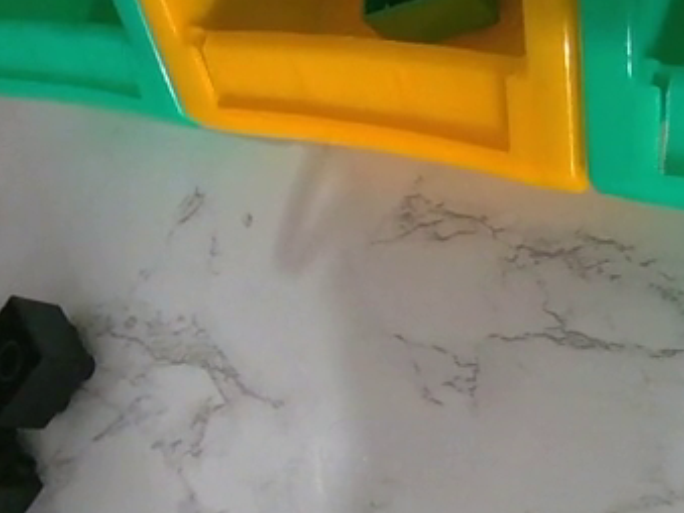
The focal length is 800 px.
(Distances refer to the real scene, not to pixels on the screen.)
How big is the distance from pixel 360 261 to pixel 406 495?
66 millimetres

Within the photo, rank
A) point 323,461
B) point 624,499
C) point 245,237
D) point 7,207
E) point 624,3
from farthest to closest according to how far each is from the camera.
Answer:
point 7,207, point 245,237, point 323,461, point 624,499, point 624,3

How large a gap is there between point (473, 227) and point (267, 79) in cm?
6.5

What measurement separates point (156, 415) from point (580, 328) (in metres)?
0.14

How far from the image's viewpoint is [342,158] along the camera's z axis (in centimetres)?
24.0

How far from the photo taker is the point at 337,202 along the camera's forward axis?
0.778ft

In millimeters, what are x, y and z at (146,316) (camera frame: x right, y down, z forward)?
(-65, 20, 271)

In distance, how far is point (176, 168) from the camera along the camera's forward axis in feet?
0.92

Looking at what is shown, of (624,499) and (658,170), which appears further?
(624,499)

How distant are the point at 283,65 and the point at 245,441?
10.9cm

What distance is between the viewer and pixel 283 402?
231 millimetres

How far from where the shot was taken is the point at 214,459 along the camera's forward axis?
0.24 metres

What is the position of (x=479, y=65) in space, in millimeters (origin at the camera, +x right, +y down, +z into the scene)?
(28, -39, 163)

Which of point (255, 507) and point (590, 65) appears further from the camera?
point (255, 507)

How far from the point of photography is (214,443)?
24.2 cm

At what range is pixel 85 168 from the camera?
12.12 inches

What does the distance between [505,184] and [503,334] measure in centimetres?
4.0

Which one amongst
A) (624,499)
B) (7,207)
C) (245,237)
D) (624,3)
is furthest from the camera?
(7,207)

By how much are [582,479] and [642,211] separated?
0.07 metres

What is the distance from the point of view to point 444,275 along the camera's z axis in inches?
8.32

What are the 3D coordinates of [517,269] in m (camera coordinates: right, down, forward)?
(0.045, 0.003, 0.200)

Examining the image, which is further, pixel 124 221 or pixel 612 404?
pixel 124 221

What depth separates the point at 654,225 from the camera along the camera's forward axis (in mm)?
183
